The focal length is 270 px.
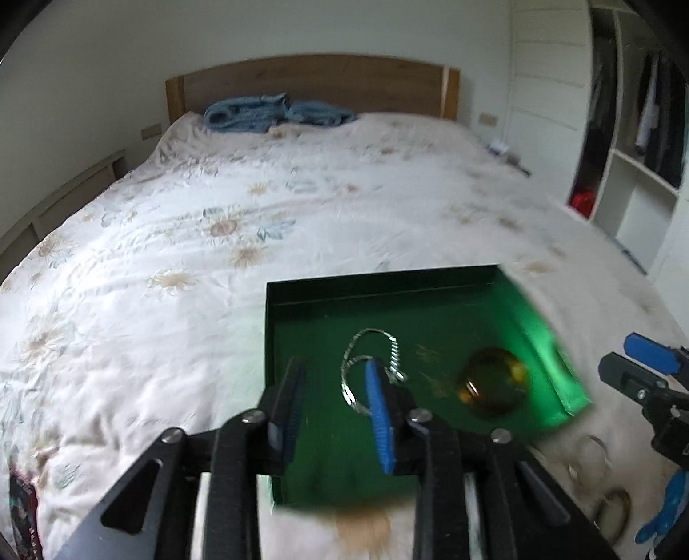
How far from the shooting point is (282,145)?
1.02 meters

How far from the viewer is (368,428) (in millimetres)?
198

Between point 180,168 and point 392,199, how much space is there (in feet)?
2.79

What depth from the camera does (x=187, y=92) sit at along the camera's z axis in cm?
117.5

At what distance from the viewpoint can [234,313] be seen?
0.957 ft

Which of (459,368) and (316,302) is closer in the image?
(459,368)

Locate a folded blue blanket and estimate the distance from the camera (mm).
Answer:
[274,111], 1116 mm

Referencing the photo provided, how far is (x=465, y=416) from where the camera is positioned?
20.3 centimetres

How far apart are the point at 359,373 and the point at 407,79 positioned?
177.3 centimetres

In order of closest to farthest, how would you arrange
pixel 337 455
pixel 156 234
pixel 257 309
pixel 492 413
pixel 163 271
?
pixel 337 455, pixel 492 413, pixel 257 309, pixel 163 271, pixel 156 234

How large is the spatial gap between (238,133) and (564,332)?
1375 mm

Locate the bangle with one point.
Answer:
[493, 386]

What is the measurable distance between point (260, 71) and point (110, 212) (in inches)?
47.95

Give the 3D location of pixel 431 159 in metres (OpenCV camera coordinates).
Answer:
(0.315, -0.439, 0.889)

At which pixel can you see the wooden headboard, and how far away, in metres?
(313, 80), 1.290 metres

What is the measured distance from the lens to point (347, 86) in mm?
1335

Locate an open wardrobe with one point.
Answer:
(638, 140)

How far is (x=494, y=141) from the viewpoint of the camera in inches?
60.36

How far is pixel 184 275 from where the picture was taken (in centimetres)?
34.3

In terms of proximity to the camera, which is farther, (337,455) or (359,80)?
(359,80)

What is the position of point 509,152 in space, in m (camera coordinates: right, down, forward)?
(1.277, -0.998, 1.668)
